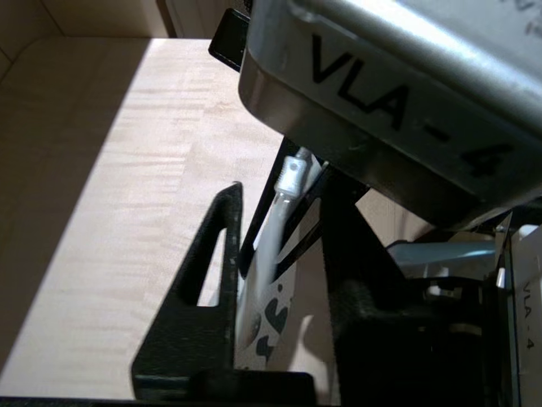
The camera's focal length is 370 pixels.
<question>How much more depth does the spot at (152, 154) have than the spot at (57, 287)? In cm, please.</question>
<answer>4.8 cm</answer>
<question>Tell me the distance between the spot at (146, 264) and the printed bag near (267, 316). In cm, please.</question>
<answer>14.3 cm</answer>
<question>Could you check which is nearer to the camera, the spot at (123, 163) or the printed bag near (267, 316)?</question>
<answer>the printed bag near (267, 316)</answer>
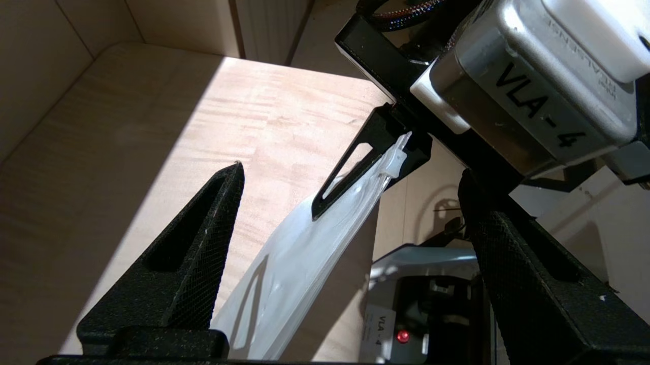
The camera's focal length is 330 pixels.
<question>How much more depth does the spot at (111, 225) have than the spot at (320, 208)? In cm, please.</question>
<answer>9.8 cm</answer>
<question>Tell me the distance between the spot at (248, 50) and the spot at (111, 225). In cm, please.</question>
<answer>25.8 cm</answer>
<question>Could you check which is nearer to the camera, the spot at (127, 236) or the spot at (537, 42)?</question>
<answer>the spot at (537, 42)</answer>
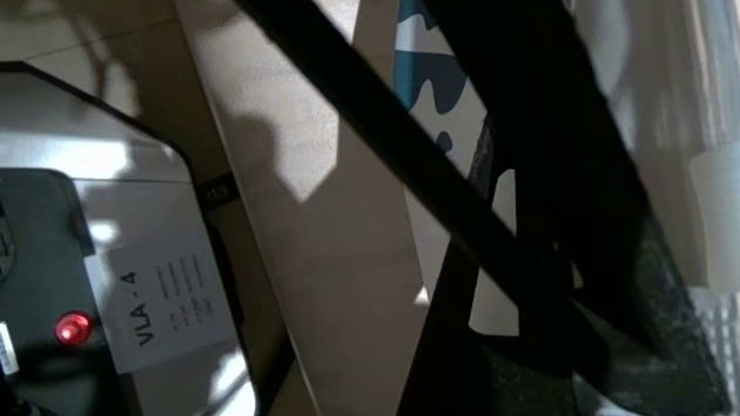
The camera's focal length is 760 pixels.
<question>Tell me the distance between the spot at (132, 66) and the spot at (12, 357). In cm, please.</question>
<answer>38.3 cm</answer>
<question>Could you check which is nearer to the camera, the spot at (354, 240) or the spot at (243, 362)?</question>
<answer>the spot at (354, 240)</answer>
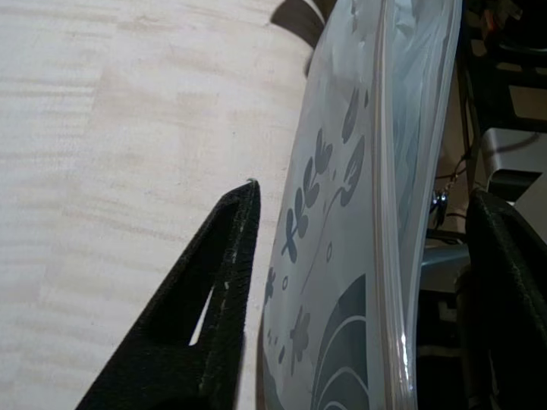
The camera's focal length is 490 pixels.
<question>Tell me the distance between the spot at (216, 88) and the spot at (530, 154). In cm, please.</question>
<answer>33.7 cm</answer>
<question>Could you check which is nearer to the camera, the spot at (530, 154) or the spot at (216, 88)?</question>
<answer>the spot at (216, 88)</answer>
